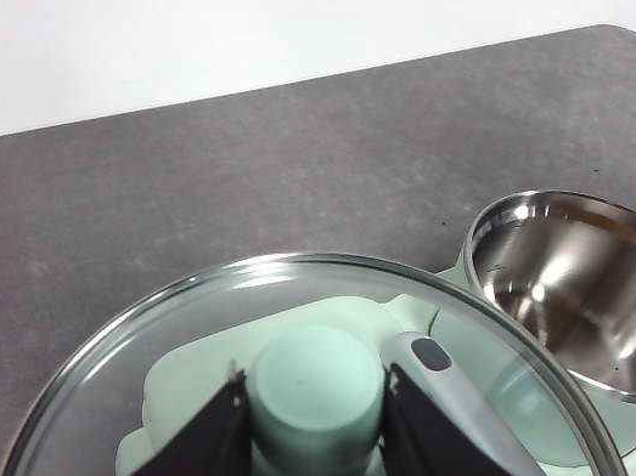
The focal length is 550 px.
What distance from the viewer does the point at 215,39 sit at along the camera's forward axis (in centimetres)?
62.2

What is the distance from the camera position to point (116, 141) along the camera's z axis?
0.59 metres

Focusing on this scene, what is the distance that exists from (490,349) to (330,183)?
16.51 inches

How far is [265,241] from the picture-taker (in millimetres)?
511

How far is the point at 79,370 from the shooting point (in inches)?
6.12

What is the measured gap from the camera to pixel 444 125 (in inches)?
26.74

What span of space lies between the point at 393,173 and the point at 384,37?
0.24m

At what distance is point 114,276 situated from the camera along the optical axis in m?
0.46

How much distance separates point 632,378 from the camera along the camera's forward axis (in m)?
0.37

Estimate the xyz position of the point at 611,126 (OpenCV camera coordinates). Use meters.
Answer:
(0.373, -0.142, 0.713)

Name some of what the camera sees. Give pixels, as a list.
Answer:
- glass lid (138, 363)

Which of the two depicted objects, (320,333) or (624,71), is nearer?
(320,333)

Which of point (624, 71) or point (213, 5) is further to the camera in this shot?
point (624, 71)

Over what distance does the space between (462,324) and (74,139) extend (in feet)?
1.73

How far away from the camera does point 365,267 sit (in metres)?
0.19

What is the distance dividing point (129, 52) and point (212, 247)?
9.49 inches

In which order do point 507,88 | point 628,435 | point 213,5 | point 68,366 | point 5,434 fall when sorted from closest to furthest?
1. point 68,366
2. point 628,435
3. point 5,434
4. point 213,5
5. point 507,88

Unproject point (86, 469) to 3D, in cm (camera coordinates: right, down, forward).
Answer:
(-6.3, 6.3, 15.0)
